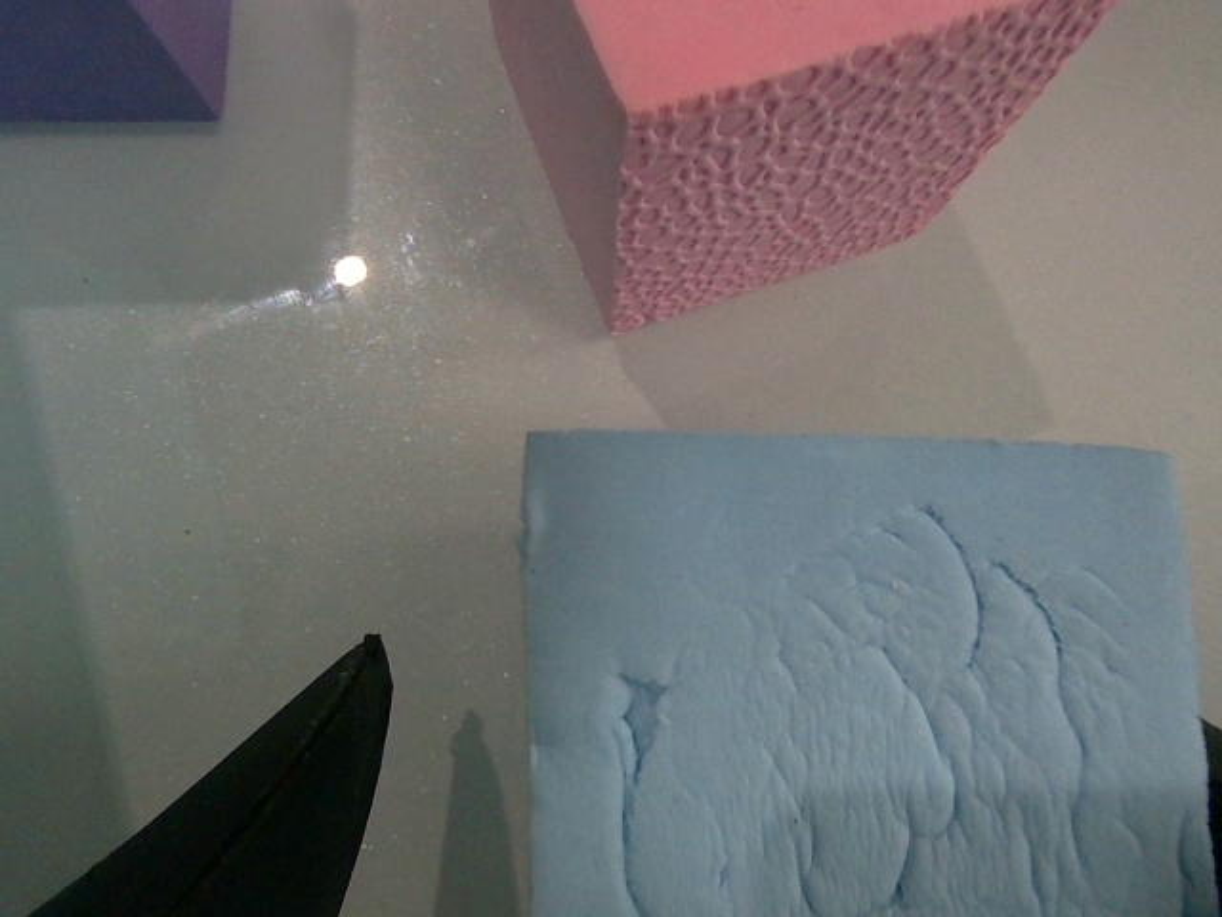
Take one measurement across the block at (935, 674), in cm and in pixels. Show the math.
Actual span ≈ 5.7 cm
Edges: (527, 674), (1196, 674)
Span in the image = 1196 - 527 = 669 px
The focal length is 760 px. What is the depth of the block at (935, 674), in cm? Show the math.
Distance = focal length * actual span / span in the image = 760 * 5.7 / 669 = 6.5 cm
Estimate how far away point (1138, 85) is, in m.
0.150
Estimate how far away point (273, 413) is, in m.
0.130
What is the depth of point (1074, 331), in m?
0.138
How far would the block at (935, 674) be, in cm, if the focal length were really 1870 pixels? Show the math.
Distance = focal length * actual span / span in the image = 1870 * 5.7 / 669 = 15.9 cm
